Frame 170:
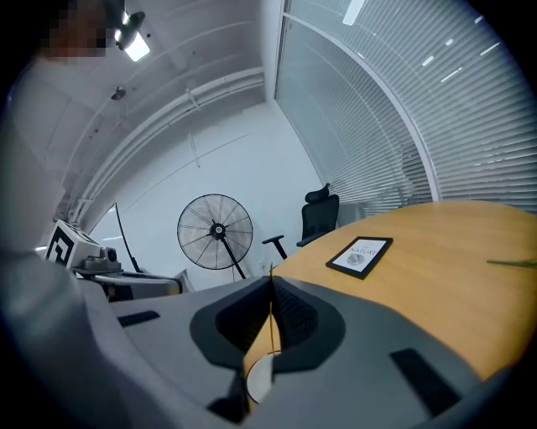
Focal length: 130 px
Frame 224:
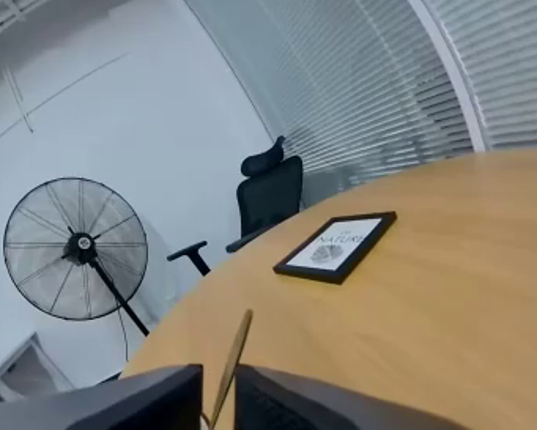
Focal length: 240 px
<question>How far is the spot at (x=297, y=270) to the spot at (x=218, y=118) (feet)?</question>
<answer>around 4.5 ft</answer>
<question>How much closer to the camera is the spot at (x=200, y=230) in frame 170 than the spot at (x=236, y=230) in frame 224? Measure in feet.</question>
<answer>1.3 ft</answer>
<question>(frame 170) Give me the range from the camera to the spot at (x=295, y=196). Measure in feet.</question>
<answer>around 5.1 ft</answer>
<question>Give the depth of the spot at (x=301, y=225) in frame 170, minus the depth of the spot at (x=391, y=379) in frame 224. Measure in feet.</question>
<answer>4.6 ft</answer>
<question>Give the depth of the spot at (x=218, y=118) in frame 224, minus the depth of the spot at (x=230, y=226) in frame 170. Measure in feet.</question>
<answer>0.7 ft</answer>
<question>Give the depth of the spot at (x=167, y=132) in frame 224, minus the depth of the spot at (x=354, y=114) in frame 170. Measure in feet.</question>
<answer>2.8 ft</answer>
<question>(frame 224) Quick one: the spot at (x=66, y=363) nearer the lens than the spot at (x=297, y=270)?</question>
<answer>no</answer>
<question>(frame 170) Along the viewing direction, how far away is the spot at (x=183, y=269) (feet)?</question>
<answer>around 5.1 ft</answer>
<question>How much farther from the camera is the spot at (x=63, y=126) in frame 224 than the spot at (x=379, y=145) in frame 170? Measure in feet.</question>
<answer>2.1 ft</answer>
